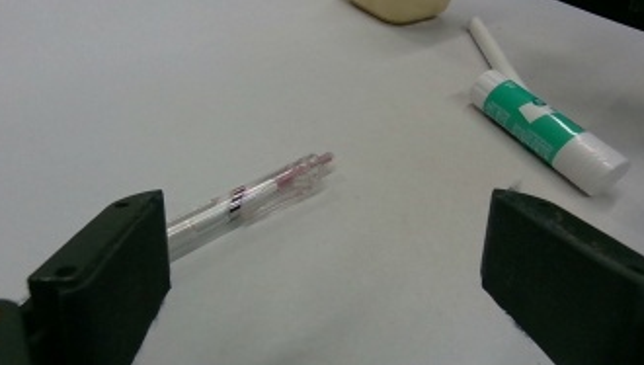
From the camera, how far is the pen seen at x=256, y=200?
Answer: 0.194 m.
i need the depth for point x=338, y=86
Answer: 0.286 m.
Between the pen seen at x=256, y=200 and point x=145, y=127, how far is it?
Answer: 0.077 m.
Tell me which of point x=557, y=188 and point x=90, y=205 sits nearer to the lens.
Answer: Point x=90, y=205.
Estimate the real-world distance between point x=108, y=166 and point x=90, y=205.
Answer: 0.025 m.
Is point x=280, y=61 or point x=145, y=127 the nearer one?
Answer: Point x=145, y=127.
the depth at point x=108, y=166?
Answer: 0.192 m.
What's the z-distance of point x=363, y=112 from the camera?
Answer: 0.268 m.
